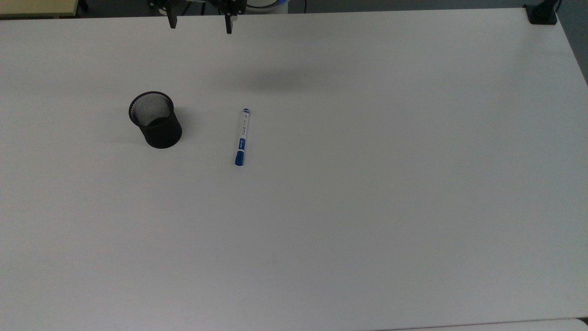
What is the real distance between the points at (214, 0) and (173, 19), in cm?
9.7
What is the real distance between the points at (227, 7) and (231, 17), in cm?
2.2
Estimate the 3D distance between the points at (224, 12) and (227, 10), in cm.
0.5
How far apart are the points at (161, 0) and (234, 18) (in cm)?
11.3
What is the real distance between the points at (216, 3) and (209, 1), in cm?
1.1
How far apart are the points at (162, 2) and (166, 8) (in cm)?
1.0
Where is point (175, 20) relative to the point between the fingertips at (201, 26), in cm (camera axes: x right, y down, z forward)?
-4.2, -0.8, -0.5
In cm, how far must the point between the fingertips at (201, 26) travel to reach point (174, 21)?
4.4
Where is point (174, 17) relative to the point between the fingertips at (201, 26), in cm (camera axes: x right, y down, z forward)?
-4.2, -1.4, -0.7
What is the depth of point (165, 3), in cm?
62.9
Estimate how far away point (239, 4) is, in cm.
61.9
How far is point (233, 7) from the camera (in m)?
0.63
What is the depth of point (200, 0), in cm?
62.0
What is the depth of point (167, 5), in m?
0.63
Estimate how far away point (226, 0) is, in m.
0.64
